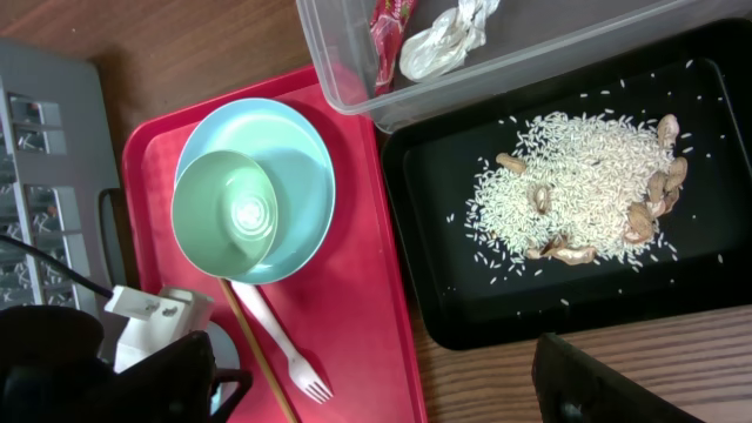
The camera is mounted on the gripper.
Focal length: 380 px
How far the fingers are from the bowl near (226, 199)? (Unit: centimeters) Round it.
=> It's 35 cm.
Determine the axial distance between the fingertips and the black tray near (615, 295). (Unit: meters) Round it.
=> 0.18 m along the approach axis.
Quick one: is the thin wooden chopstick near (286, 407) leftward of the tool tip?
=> yes
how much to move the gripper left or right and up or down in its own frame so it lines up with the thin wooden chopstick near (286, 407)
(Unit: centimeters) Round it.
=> The gripper should go 9 cm left and 27 cm down.
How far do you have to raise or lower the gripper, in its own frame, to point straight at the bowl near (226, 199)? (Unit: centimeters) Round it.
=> The up/down offset of the bowl near (226, 199) from the tool axis, in the gripper's frame, is 8 cm down.
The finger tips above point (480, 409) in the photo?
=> Yes.
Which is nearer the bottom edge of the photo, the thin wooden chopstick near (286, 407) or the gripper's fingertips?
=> The thin wooden chopstick near (286, 407) is closer to the bottom edge than the gripper's fingertips.
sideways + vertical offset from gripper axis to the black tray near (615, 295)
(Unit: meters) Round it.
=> The in-plane displacement from the gripper axis to the black tray near (615, 295) amounts to 0.19 m right and 0.12 m down.
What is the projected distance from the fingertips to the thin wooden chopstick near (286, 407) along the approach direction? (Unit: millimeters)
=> 196 mm ahead.
